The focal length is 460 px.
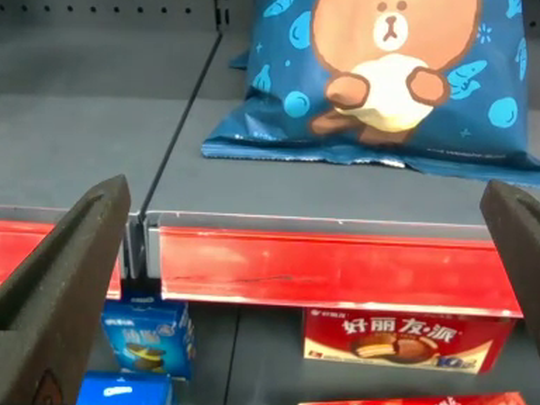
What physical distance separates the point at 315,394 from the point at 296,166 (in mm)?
403

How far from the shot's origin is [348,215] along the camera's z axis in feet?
0.834

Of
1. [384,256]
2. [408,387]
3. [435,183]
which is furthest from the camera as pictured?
[408,387]

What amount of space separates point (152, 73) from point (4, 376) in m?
0.359

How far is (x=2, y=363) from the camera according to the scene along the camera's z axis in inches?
2.71

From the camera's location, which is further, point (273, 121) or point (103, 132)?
point (103, 132)

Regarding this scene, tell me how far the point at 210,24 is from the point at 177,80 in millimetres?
120

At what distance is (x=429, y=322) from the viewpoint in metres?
0.568

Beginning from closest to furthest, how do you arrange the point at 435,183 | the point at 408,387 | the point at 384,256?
the point at 384,256
the point at 435,183
the point at 408,387

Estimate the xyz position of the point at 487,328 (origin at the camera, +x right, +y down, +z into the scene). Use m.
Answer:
(0.270, 0.157, 0.565)

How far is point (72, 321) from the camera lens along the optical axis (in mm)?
88

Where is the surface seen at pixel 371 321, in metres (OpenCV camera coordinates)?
(0.129, 0.150, 0.579)

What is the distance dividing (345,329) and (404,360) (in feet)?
0.325

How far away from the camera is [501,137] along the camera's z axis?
27.2 cm

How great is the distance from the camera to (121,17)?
1.550 ft

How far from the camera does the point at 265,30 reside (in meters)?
0.275

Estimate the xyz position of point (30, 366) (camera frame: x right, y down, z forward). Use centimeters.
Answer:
(-3.7, 2.5, 7.1)

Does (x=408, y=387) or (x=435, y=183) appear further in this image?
(x=408, y=387)

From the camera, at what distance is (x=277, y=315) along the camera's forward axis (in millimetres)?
672

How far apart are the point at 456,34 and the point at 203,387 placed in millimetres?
515

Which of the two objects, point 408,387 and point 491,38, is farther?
point 408,387

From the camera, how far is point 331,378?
0.603 meters

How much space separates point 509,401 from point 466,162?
329 millimetres
